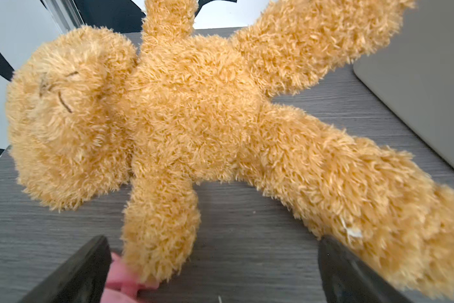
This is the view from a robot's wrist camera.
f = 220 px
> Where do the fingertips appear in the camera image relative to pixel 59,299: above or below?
above
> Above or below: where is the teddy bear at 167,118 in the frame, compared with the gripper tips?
above
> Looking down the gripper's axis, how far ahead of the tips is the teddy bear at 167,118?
7.0 cm
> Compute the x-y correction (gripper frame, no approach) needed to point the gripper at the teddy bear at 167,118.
2.8 cm left, 2.7 cm up
